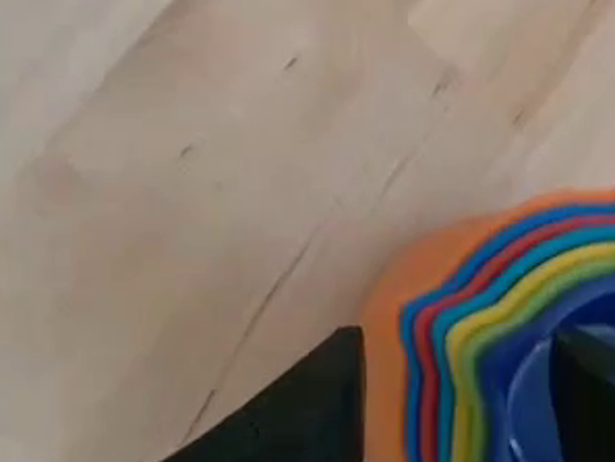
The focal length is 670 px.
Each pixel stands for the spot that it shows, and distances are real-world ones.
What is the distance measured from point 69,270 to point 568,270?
0.365 feet

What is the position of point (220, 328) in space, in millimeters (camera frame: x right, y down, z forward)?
(-20, 24, 170)

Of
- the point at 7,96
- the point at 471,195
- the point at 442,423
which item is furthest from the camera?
the point at 471,195

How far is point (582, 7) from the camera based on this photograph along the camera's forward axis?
193mm

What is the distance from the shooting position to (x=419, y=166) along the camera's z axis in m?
0.181

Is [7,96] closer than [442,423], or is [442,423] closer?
[442,423]

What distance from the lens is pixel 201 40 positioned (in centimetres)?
17.0

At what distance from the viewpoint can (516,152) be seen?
18.8 centimetres

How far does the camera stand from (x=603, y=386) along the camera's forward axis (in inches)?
3.12

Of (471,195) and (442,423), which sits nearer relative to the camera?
(442,423)

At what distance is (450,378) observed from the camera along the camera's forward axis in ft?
0.369

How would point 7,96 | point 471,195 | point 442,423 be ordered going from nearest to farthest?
point 442,423 < point 7,96 < point 471,195

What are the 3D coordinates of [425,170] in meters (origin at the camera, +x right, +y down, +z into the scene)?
(0.033, -0.016, 0.182)

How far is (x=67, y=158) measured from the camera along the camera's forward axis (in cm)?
16.3

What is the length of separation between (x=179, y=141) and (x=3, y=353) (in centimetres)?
6.2

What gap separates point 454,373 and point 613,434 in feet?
0.123

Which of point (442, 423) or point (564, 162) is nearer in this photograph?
point (442, 423)

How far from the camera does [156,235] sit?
16.7 centimetres

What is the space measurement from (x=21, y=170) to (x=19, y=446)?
62 mm

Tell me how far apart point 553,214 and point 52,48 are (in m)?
0.118

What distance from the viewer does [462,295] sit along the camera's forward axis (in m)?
0.119

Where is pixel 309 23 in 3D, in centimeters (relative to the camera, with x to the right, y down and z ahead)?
(0.1, -5.4, 17.6)
